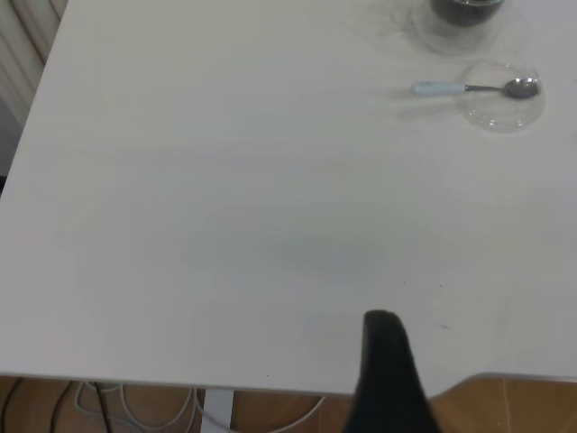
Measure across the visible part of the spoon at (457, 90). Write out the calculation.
Real size ≈ 12.6 cm
Edges: (413, 93), (538, 87)
Size in pixels = √((538 - 413)² + (93 - 87)²) = 125 px
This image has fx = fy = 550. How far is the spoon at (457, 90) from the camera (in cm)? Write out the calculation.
Distance = focal length × real size / size in pixels = 550 × 12.6 / 125 = 55.4 cm
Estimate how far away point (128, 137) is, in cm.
55.2
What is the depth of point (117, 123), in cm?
55.9
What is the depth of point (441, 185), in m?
0.524
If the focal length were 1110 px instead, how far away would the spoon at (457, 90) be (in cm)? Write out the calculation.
Distance = focal length × real size / size in pixels = 1110 × 12.6 / 125 = 111.9 cm
